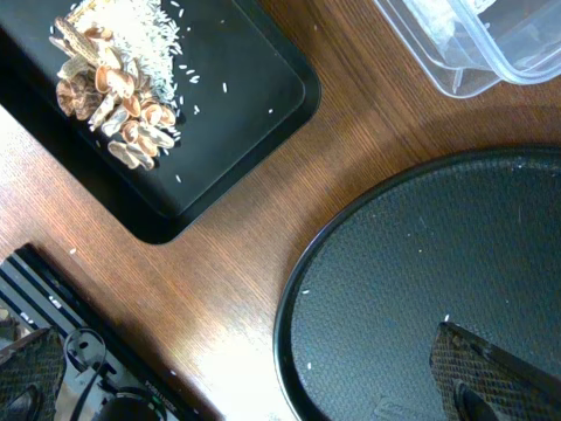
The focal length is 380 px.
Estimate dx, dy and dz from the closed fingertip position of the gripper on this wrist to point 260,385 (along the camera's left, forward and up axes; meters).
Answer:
(0.014, 0.298, -0.148)

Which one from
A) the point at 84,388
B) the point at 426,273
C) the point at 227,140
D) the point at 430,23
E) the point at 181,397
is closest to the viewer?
the point at 430,23

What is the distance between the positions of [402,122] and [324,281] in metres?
0.150

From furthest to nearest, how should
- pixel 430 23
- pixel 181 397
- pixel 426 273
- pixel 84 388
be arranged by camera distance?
pixel 181 397 > pixel 84 388 > pixel 426 273 > pixel 430 23

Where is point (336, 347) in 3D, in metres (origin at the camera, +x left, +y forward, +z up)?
(-0.053, 0.370, -0.132)

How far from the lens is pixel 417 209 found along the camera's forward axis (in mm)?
321

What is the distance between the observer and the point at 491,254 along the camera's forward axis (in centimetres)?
33.2

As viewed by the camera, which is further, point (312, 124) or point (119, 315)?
point (119, 315)

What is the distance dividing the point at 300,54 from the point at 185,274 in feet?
0.715

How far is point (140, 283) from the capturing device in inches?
14.22

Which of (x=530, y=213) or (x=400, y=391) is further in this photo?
(x=400, y=391)

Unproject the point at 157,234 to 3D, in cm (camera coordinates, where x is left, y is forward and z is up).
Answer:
(10.6, 31.7, -2.0)

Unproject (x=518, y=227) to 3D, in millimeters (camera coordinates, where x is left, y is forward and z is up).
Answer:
(-193, 323, -14)

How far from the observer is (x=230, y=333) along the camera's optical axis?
375mm

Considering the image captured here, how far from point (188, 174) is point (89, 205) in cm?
10.1

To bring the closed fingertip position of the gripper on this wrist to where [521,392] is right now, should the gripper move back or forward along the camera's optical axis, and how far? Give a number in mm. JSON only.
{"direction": "back", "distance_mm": 27}

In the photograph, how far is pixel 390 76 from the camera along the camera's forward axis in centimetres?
29.3

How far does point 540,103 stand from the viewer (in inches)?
11.66

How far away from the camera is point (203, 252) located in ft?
1.139

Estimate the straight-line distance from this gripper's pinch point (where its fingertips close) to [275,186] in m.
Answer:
0.236

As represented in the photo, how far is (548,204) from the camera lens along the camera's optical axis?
1.036 feet

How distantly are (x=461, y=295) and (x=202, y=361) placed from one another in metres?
0.256

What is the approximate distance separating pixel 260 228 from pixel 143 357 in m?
0.195

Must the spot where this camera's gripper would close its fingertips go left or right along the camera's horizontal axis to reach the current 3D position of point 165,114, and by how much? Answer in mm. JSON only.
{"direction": "left", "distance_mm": 86}

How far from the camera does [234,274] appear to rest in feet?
1.158

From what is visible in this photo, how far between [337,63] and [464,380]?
255 mm
